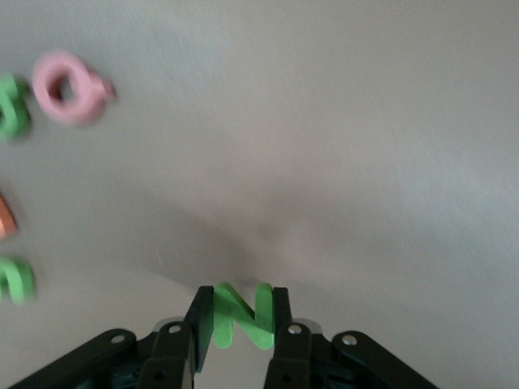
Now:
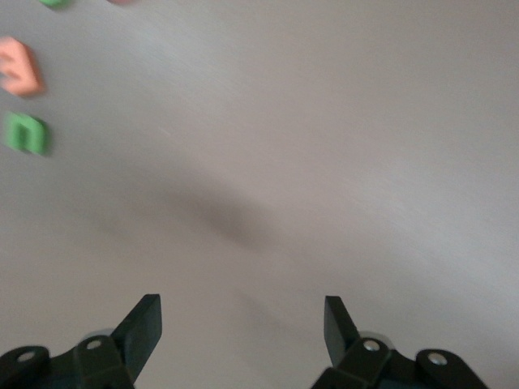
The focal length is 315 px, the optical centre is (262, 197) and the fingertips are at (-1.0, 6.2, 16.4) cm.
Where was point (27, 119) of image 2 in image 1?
[6, 265]
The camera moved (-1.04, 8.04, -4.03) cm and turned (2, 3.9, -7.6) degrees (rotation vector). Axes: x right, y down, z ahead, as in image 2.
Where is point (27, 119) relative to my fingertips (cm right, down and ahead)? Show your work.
In image 1: (6, 265)
Lens distortion: small
Corrected for the turn = (6, 265) rotated by (-2, -3.9, 7.6) degrees = (-42, 243)
Shift in y = 243 − 119 = 124 px
Pixels from centre = 243 − 197 = 46 px
Depth = (focal length × move down − pixels from centre × move ahead) ÷ shift = (315 × 8.04 − 46 × (-4.03)) ÷ 124 = (2532.6 − (-185.38)) ÷ 124 = 2717.98 ÷ 124 = 21.9 cm
Right of the camera ≈ -16.5 cm
Down from the camera ≈ -5.5 cm
Offset = (right, down, depth) − fingertips = (-16.5, -5.5, 21.9) − (-1.0, 6.2, 16.4) = (-15.5, -11.7, 5.5) cm
Would closing now pinch that exact spot? no
